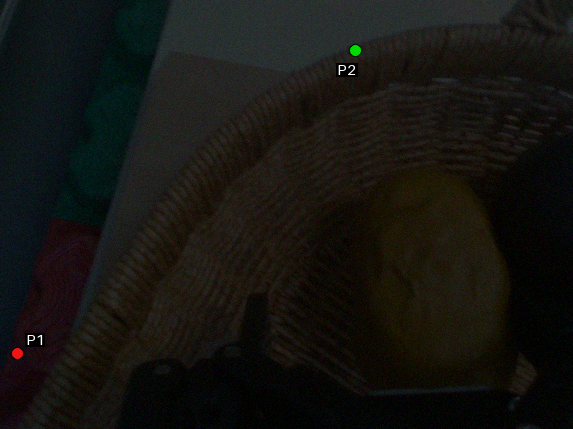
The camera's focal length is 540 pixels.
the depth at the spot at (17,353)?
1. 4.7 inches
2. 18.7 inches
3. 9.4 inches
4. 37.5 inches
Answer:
2
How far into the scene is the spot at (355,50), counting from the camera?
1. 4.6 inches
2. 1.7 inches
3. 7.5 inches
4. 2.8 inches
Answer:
3
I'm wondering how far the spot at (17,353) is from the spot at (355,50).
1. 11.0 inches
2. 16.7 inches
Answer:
2
